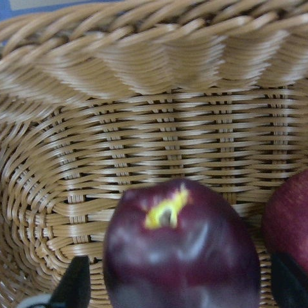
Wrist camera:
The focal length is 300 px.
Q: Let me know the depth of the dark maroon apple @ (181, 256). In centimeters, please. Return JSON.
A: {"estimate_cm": 13.3}
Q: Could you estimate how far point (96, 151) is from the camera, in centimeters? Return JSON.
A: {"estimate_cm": 18.2}
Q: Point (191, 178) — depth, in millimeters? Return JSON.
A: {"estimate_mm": 184}
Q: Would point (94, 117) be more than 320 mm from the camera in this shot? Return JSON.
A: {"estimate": false}
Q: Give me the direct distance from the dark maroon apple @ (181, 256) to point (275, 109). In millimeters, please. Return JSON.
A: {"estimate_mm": 100}
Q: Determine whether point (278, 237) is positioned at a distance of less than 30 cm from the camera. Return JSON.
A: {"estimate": true}
